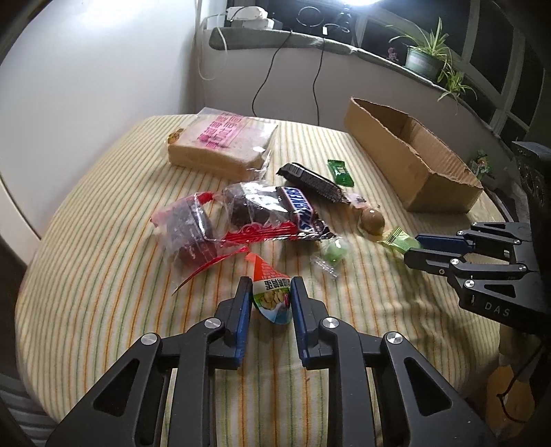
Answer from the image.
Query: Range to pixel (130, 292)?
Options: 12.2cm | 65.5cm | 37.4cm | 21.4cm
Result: 12.2cm
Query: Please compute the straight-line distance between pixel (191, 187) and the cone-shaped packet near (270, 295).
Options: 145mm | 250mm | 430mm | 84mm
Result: 145mm
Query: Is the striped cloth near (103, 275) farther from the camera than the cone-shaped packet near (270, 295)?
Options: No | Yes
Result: Yes
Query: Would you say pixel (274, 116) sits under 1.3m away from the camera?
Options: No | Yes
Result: Yes
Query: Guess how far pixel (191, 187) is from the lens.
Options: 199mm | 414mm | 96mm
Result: 199mm
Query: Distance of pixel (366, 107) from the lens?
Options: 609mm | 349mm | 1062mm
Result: 349mm
